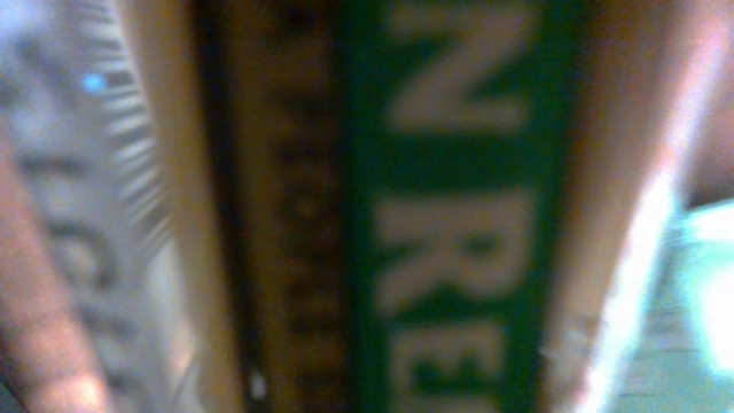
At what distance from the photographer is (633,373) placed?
14.1 cm

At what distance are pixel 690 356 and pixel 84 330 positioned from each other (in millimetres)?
241

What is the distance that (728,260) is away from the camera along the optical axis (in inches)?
4.92

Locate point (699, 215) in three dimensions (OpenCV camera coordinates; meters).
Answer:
(0.111, 0.003, 0.122)

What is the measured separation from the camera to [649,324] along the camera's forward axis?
0.135 metres

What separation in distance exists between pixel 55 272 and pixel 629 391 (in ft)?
0.766

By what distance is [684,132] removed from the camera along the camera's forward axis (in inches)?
4.53

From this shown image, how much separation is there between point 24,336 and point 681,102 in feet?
0.872

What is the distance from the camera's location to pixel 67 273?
150mm

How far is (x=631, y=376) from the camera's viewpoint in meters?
0.141

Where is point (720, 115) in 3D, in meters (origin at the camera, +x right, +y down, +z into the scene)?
(0.109, -0.027, 0.113)

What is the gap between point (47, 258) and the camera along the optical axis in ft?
0.489

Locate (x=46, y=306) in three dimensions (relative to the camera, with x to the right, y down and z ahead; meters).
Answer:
(-0.134, 0.043, 0.156)

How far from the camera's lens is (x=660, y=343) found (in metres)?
0.136

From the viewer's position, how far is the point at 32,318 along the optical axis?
15.8cm
